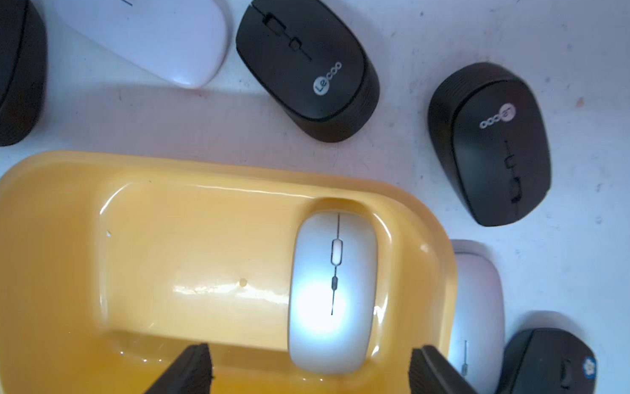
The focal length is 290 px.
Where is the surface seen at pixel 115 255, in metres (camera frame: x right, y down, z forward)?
(-0.147, 0.040, 0.212)

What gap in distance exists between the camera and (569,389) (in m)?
0.192

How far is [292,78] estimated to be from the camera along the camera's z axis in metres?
0.168

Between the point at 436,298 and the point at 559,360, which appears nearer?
the point at 436,298

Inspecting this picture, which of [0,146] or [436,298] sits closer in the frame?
[436,298]

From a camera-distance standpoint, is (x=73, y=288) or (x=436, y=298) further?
(x=73, y=288)

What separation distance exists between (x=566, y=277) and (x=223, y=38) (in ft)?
0.952

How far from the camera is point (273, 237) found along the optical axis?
205mm

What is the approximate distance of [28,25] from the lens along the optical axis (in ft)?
0.609

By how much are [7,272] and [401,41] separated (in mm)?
275

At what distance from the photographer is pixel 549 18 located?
187mm

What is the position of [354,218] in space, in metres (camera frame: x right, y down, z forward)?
(0.026, 0.014, 0.190)

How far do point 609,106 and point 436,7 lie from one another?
0.441ft

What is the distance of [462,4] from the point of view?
18.7 centimetres

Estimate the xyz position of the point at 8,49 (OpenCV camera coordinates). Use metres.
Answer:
(-0.192, -0.086, 0.180)

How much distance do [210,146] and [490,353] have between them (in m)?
0.243

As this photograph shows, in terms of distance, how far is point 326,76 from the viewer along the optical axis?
16.6 centimetres

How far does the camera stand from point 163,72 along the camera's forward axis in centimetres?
19.4

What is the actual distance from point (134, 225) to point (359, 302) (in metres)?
0.168

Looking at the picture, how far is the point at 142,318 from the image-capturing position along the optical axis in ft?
0.711

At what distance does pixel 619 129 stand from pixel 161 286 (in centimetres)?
34.1
